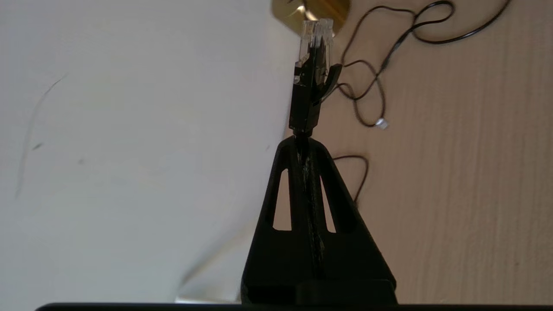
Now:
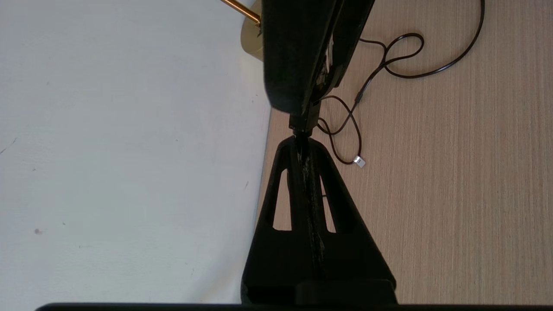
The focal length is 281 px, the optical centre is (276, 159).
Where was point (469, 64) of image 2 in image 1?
[499, 28]
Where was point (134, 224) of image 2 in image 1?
[163, 168]
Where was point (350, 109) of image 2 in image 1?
[376, 72]
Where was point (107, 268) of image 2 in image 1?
[137, 205]
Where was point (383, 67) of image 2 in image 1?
[412, 31]
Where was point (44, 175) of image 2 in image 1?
[86, 109]
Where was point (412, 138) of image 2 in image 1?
[435, 100]
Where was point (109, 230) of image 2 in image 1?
[140, 170]
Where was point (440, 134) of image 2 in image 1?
[463, 96]
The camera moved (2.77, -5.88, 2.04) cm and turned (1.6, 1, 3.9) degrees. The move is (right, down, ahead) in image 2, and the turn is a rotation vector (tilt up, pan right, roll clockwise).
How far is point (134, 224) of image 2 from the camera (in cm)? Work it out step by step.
In image 1: (163, 168)
Lens distortion: small
With the camera's turn undone = (163, 168) rotated by (-1.6, -1, -3.9) degrees = (158, 184)
Shift in y = 184 − 224 = -40 px
Pixels from centre = 184 − 159 = 25 px
Depth = (focal length × move down − pixels from centre × move ahead) ÷ shift = (281 × (-5.88) − 25 × 2.04) ÷ (-40) = (-1652.28 − 51) ÷ (-40) = -1703.28 ÷ (-40) = 42.6 cm
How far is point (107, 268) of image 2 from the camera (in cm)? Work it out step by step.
In image 1: (137, 205)
Lens distortion: small
With the camera's turn undone = (137, 205) rotated by (-1.6, -1, -3.9) degrees = (134, 223)
Shift in y = 223 − 268 = -45 px
Pixels from centre = 223 − 159 = 64 px
Depth = (focal length × move down − pixels from centre × move ahead) ÷ shift = (281 × (-5.88) − 64 × 2.04) ÷ (-45) = (-1652.28 − 130.56) ÷ (-45) = -1782.84 ÷ (-45) = 39.6 cm
